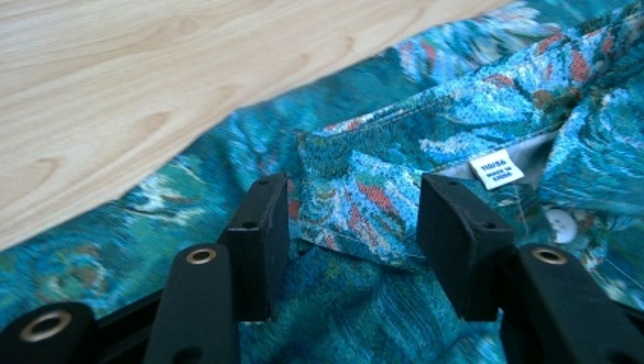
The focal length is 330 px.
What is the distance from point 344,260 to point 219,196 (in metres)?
0.05

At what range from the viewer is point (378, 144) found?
131mm

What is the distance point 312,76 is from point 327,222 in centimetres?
9.7

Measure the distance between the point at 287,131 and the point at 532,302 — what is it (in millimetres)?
111

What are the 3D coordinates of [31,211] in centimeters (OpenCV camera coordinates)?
(-11.6, 1.2, 13.0)

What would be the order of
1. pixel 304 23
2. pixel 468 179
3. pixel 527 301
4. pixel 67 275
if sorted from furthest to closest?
1. pixel 304 23
2. pixel 468 179
3. pixel 67 275
4. pixel 527 301

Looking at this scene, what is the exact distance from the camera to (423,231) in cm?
9.6

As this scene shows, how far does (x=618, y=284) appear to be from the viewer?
109 mm

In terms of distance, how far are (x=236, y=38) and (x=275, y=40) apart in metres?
0.02

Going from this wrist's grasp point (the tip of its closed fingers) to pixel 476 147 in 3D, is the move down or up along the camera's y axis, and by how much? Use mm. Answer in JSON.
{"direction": "up", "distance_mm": 22}

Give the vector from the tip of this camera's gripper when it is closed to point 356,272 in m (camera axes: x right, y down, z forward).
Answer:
(0.002, 0.024, 0.001)

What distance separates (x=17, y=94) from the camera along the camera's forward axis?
15.8 centimetres

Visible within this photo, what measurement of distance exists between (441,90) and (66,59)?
0.19 metres

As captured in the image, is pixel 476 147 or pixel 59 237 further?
pixel 476 147

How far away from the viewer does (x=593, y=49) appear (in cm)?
14.2

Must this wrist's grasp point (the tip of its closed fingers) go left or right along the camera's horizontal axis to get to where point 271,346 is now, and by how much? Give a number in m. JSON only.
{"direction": "left", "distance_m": 0.026}

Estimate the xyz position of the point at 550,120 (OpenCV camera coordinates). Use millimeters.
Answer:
(94, -26, 135)

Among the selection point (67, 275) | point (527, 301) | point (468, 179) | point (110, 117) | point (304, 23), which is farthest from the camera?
point (304, 23)

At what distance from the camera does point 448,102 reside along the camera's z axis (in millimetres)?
134

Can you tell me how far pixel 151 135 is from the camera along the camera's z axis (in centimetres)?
15.3

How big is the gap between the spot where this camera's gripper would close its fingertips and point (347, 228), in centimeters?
1.0

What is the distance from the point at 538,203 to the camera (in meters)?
0.11

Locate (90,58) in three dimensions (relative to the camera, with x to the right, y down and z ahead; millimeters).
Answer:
(-124, -66, 175)

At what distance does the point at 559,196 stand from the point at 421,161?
47mm

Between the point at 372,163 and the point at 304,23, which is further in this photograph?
the point at 304,23

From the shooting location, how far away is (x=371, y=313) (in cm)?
11.1

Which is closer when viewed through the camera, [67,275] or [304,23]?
[67,275]
